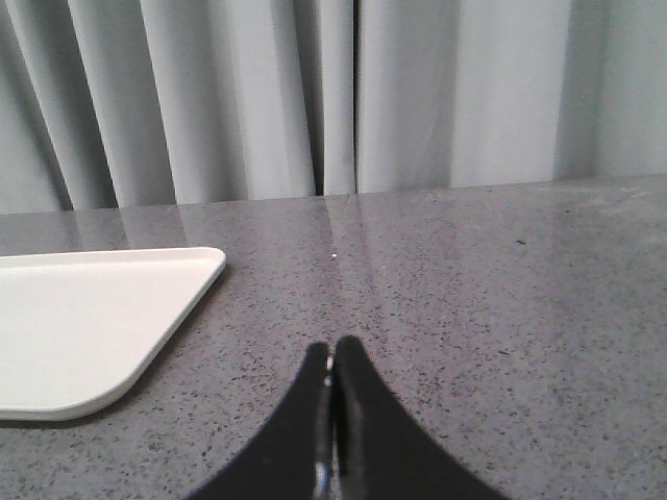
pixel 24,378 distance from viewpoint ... 0.31 metres.
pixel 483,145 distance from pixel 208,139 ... 0.35 metres.
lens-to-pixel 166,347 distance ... 0.34 metres.
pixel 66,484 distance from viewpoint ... 0.23 metres.
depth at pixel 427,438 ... 0.08 metres.
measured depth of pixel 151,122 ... 0.69 metres.
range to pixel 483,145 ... 0.64 metres.
